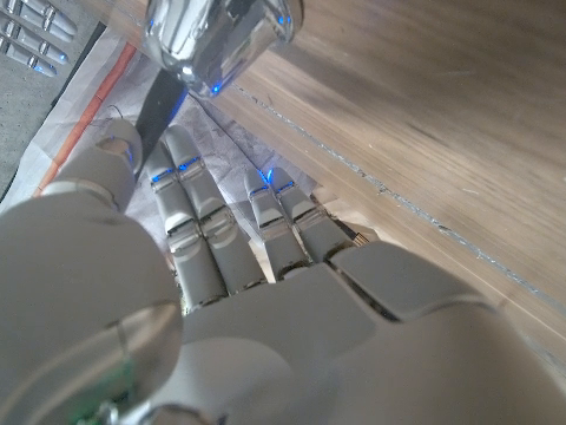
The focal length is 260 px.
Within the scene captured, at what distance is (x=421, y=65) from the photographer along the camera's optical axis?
0.348ft

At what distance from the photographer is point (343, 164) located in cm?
29.4

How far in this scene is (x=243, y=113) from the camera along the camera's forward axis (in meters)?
0.436

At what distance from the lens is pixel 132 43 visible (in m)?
0.650

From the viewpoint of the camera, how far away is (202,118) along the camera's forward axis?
2.021 feet

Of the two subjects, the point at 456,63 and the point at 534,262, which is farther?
the point at 534,262

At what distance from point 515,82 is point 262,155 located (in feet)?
1.691

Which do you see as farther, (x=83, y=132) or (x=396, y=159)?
(x=83, y=132)

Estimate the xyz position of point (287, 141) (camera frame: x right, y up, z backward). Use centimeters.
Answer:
(0.3, 9.4, -38.6)

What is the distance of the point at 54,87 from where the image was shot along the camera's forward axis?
2.334ft

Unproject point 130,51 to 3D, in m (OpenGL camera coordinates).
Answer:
(-0.428, 0.414, -0.693)

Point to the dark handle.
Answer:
(156, 109)

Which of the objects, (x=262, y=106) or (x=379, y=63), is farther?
(x=262, y=106)

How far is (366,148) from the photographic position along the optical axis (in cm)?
21.3

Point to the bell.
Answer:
[215, 34]

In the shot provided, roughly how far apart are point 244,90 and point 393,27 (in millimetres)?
229

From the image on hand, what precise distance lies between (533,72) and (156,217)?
0.668 meters

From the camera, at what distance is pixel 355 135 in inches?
8.00

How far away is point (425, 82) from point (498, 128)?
0.030m
